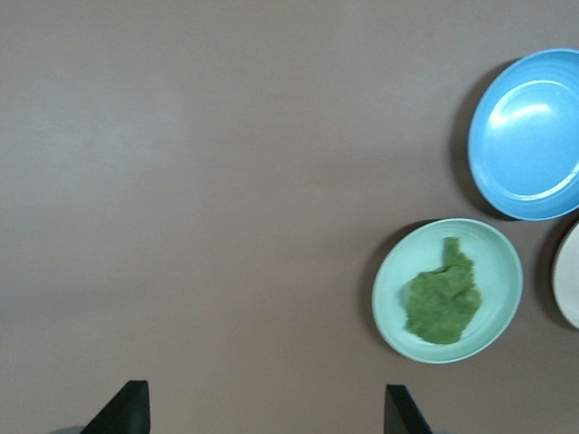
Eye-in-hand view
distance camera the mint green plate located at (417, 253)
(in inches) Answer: 20.2 inches.
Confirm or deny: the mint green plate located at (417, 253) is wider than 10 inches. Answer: no
